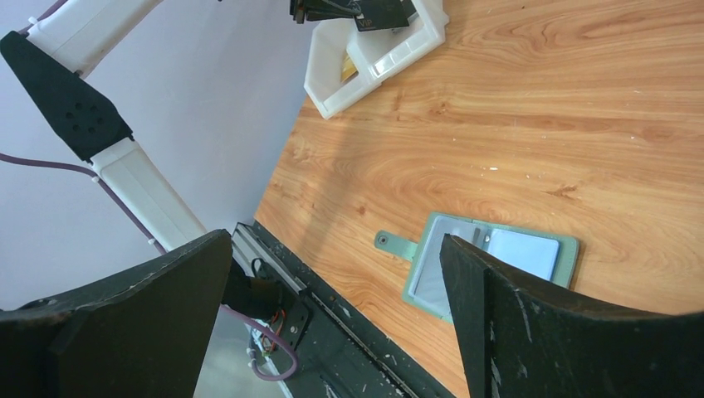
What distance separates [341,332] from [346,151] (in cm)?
28.2

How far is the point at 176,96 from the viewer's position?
2.301ft

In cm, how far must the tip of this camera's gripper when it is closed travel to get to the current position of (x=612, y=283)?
22.8

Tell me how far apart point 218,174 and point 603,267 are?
2.331 feet

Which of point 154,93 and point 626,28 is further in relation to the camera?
point 154,93

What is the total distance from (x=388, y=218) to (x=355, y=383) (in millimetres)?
199

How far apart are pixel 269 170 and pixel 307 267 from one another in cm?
34.7

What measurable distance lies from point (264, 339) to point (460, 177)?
41.2 centimetres

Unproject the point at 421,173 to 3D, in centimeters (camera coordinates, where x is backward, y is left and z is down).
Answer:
(-44.0, -9.0, -2.9)

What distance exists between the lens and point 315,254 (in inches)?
22.04

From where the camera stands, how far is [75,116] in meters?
0.38

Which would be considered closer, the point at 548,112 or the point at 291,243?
the point at 548,112

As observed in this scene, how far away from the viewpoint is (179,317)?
105mm

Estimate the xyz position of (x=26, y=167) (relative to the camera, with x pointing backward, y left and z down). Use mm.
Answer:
(-611, 557, -52)

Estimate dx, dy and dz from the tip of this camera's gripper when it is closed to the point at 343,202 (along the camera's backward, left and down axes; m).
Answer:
(-0.398, 0.002, -0.009)

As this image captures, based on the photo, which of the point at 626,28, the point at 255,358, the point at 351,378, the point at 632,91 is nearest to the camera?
the point at 632,91

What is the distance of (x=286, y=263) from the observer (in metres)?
0.62

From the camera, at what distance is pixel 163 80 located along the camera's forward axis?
0.68 m

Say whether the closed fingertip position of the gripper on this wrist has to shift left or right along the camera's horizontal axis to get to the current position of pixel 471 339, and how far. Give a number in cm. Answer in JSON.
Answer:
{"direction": "right", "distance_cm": 4.5}

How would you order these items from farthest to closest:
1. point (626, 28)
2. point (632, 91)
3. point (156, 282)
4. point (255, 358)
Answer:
1. point (255, 358)
2. point (626, 28)
3. point (632, 91)
4. point (156, 282)

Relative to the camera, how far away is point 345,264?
0.49m

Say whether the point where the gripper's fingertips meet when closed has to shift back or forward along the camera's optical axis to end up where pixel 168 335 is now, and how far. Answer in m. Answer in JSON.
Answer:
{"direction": "back", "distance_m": 0.051}

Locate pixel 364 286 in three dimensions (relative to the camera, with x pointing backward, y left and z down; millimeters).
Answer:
(-451, -20, 113)

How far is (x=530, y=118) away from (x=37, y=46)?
1.659ft

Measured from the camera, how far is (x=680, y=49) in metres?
0.27

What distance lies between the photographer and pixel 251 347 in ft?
1.98

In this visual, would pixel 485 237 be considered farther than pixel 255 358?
No
